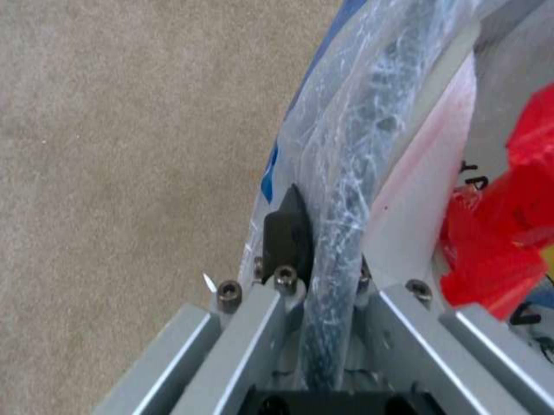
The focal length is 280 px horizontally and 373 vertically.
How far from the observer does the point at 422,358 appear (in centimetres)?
7.0

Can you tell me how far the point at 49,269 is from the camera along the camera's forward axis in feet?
1.313

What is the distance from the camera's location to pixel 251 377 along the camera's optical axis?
0.071 metres

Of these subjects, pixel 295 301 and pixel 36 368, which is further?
pixel 36 368

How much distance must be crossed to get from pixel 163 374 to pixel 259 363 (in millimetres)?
24

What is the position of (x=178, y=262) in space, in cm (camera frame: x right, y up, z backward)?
(-14.8, -5.9, -42.2)

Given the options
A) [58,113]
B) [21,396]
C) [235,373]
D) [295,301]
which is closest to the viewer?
[235,373]

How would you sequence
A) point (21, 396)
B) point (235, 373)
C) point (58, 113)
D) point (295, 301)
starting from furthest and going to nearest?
1. point (58, 113)
2. point (21, 396)
3. point (295, 301)
4. point (235, 373)

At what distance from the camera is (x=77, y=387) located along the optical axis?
14.65 inches

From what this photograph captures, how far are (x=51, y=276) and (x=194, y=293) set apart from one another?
0.667ft

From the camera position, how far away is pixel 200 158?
46.2 cm

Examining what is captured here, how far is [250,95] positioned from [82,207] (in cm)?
29.9

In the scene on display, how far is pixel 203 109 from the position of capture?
0.481 m

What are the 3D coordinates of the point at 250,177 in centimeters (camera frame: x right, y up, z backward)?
(-4.4, 4.0, -46.2)

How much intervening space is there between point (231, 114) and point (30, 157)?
315 millimetres

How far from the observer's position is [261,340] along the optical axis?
74 mm

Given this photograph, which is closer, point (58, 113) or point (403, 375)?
point (403, 375)

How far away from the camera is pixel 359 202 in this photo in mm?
85

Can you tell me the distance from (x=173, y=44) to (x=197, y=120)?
123mm

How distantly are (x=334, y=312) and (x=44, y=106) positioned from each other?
55.8 cm

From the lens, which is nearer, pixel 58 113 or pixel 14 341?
pixel 14 341

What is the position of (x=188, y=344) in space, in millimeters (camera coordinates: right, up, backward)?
(-23, -26, -73)

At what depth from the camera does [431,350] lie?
6.8 centimetres
